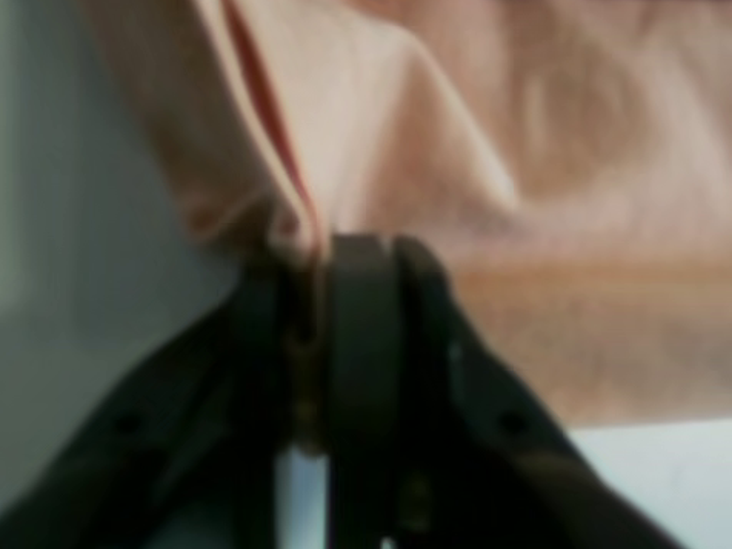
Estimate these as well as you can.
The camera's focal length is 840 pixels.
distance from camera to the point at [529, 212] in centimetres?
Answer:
Roughly 12.6 centimetres
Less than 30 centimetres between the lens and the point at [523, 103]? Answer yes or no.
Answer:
Yes
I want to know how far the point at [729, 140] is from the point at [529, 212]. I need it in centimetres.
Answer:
Roughly 3.7 centimetres
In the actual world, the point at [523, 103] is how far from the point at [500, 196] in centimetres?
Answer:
Roughly 1.6 centimetres
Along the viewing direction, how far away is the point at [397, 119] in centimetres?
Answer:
Roughly 12.3 centimetres
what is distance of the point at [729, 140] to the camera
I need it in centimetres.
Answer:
Roughly 13.6 centimetres
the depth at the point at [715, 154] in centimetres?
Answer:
Roughly 13.5 centimetres
